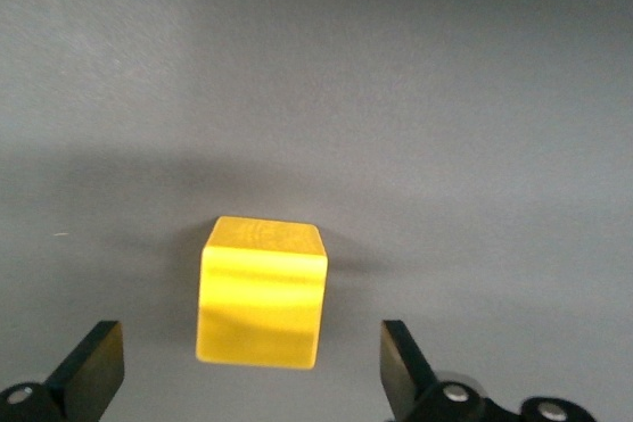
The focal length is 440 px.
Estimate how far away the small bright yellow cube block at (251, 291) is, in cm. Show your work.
Physical size ~ 4.8 cm
Opposite edges: (200, 287), (323, 297)
Size in the image = sqrt((323 - 200)**2 + (297 - 287)**2) = 123 px
Distance = focal length * physical size / size in the image = 440 * 4.8 / 123 = 17.2 cm
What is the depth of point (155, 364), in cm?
23.1
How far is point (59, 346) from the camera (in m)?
0.229
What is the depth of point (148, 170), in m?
0.214
